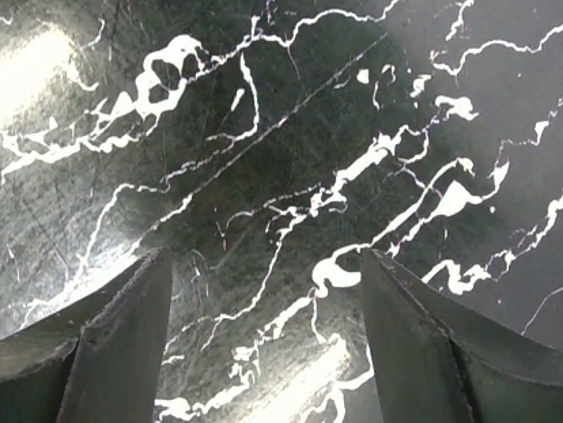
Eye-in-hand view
Q1. Compared with point 53,23, is point 526,38 farther from the camera?
A1. Yes

Q2. What is the distance between the camera and point 450,415, in mm? Just the number.
A2. 79

Q3. Estimate the distance from the camera to point 490,293. Measure in mm. Just the number.
A3. 289

Q4. What's the camera's distance to point 241,400, in mm? Just the number.
A4. 269

